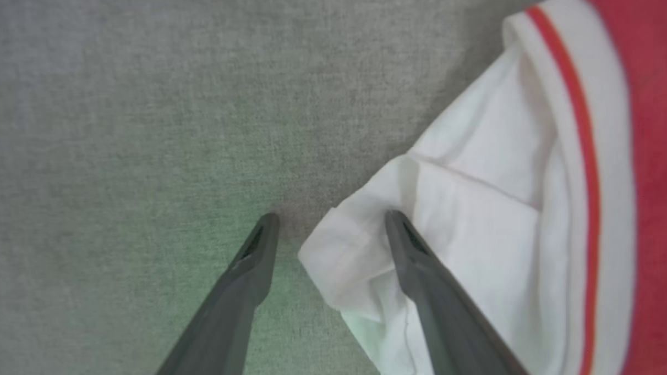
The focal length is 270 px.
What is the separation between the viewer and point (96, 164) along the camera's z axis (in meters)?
0.104

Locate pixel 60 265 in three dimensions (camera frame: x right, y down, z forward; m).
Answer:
(-0.118, 0.034, 0.113)

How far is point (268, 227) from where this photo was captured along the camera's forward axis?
9.6 cm

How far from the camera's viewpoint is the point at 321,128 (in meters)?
0.110

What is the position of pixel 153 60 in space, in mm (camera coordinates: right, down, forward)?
(-67, -48, 98)

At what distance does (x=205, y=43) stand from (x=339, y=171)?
0.070 m

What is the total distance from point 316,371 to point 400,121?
4.87 inches

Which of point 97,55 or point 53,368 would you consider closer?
point 97,55

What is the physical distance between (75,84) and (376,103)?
117 mm

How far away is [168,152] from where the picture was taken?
0.105 meters

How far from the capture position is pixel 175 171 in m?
0.107

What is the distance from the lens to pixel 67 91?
3.89 inches

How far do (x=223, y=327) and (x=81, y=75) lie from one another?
109 mm

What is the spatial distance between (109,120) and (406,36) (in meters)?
0.120

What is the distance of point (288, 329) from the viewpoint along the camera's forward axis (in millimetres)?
126

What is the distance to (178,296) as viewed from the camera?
121 millimetres

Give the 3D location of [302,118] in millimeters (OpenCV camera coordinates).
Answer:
(-13, -28, 108)

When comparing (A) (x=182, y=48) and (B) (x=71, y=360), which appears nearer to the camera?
(A) (x=182, y=48)

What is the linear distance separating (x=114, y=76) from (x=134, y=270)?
81 mm

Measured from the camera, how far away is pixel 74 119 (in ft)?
0.329
